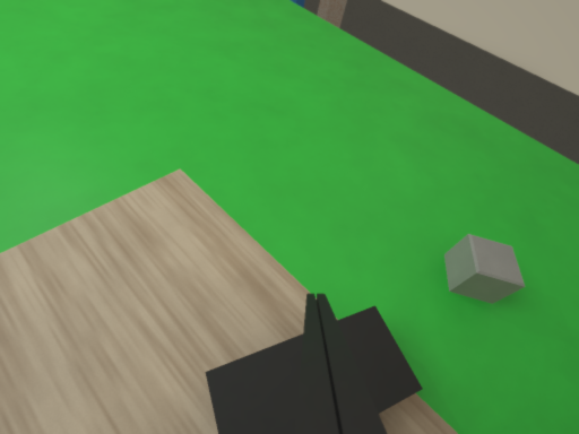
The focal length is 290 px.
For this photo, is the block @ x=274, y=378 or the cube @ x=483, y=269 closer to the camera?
block

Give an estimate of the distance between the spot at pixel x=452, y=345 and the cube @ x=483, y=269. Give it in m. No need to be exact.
0.05

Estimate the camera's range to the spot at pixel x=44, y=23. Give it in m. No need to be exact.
0.36

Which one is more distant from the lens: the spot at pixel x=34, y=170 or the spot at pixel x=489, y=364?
spot at pixel x=34, y=170

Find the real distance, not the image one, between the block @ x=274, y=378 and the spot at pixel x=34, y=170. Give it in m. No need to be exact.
0.24

